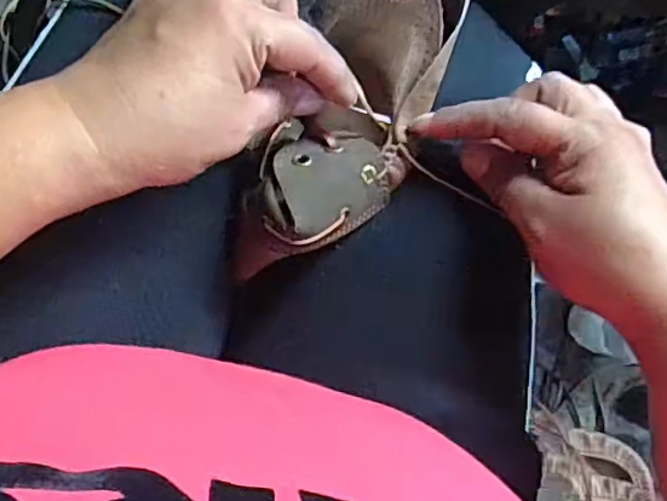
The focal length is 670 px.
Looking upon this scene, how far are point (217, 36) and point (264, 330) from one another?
16.0 cm

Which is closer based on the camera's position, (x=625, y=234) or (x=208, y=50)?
(x=208, y=50)

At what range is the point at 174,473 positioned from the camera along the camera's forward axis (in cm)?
19.4

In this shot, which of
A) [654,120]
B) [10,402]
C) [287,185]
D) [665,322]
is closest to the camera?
[10,402]

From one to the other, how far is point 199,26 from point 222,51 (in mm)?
12

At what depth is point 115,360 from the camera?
0.269 metres

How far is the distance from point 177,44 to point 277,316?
0.154 meters

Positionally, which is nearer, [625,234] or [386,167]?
[625,234]

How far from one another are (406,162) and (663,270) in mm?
118

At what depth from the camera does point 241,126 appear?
10.45 inches

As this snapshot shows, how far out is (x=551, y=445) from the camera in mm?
678

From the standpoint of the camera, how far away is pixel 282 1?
28.1 centimetres

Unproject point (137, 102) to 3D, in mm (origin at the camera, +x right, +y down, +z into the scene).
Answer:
(-70, -53, 234)

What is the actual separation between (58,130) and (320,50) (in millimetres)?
110

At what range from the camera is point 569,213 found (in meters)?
0.287

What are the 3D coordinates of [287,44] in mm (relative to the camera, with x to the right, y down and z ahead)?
(-18, -81, 261)

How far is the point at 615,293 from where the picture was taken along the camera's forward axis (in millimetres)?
283

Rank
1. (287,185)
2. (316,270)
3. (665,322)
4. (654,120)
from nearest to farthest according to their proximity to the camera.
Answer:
(665,322)
(287,185)
(316,270)
(654,120)

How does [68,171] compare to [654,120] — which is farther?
[654,120]

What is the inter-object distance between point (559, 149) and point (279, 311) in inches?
6.03

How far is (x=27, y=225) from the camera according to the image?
0.232m

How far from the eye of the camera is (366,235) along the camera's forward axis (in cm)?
33.5

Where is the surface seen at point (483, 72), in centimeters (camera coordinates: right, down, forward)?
(8.6, -10.2, 38.8)
